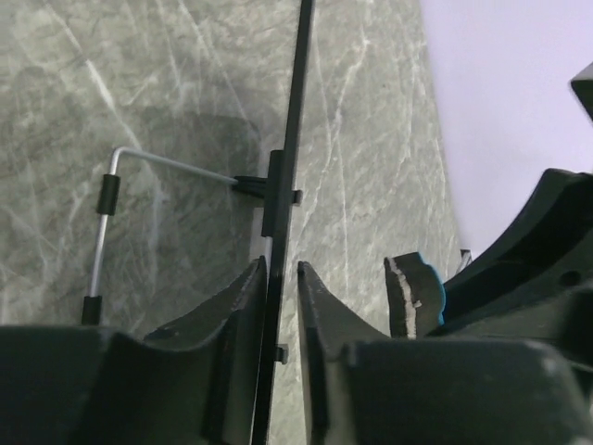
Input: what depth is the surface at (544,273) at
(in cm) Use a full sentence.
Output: The surface at (544,273) is at a depth of 16cm.
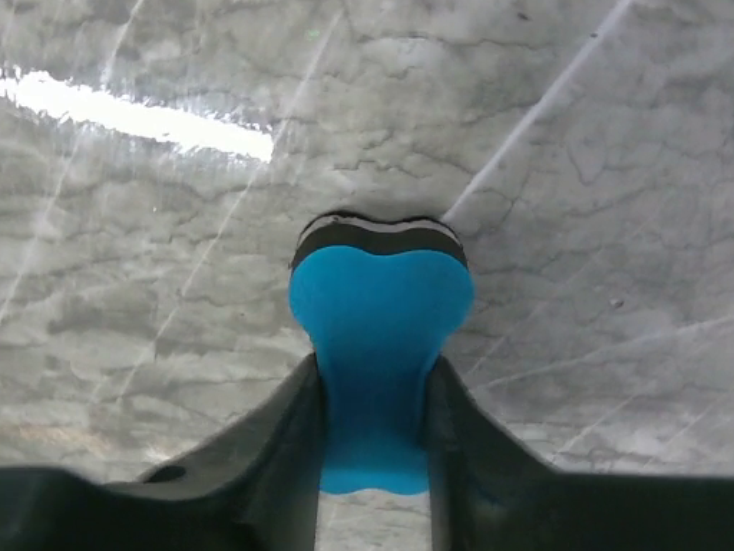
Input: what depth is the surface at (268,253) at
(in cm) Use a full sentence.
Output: The surface at (268,253) is at a depth of 14cm.
